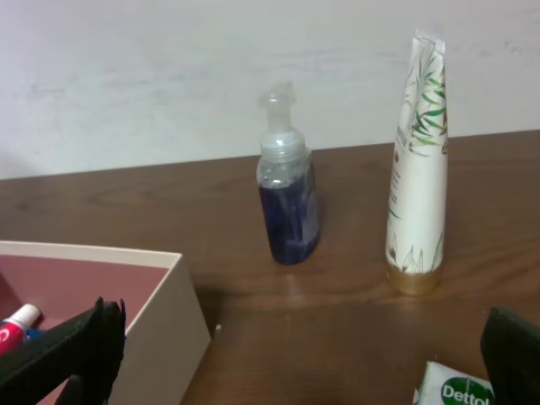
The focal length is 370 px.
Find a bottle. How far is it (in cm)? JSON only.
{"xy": [286, 173], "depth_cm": 32.6}
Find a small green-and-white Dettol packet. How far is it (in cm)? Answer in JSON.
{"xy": [451, 387], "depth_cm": 21.6}
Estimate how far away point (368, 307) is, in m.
0.315
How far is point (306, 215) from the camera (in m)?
0.355
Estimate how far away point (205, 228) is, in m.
0.443
